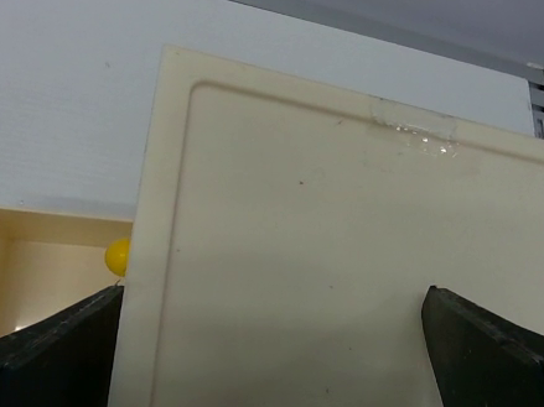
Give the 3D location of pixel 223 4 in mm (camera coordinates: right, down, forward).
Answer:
(-43, -179, 448)

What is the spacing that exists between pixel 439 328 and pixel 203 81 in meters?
0.093

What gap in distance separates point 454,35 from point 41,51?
0.406 meters

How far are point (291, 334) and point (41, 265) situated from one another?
26.6 cm

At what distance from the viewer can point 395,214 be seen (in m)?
0.143

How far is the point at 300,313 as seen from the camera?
4.92 inches

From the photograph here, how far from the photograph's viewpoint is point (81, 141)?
1.210 ft

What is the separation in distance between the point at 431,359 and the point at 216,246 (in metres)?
0.071

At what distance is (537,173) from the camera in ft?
0.549

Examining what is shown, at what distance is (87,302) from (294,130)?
0.073m

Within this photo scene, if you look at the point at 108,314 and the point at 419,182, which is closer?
the point at 108,314

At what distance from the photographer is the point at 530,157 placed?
168 mm

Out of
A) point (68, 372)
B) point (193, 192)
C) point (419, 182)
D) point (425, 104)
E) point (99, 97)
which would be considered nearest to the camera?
point (68, 372)

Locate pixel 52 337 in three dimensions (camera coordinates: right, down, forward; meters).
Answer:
(-0.046, 0.028, 0.100)

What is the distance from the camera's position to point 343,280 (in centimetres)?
13.2

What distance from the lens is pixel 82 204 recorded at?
355 mm

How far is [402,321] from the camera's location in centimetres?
13.4

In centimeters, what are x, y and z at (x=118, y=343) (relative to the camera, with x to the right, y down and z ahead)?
(-3.5, 3.1, 10.8)

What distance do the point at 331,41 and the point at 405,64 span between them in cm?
8.1

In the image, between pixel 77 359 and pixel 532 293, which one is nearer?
pixel 77 359

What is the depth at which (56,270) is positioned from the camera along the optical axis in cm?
33.4

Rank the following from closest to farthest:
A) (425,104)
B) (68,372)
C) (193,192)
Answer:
(68,372) → (193,192) → (425,104)

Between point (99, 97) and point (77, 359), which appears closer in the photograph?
point (77, 359)
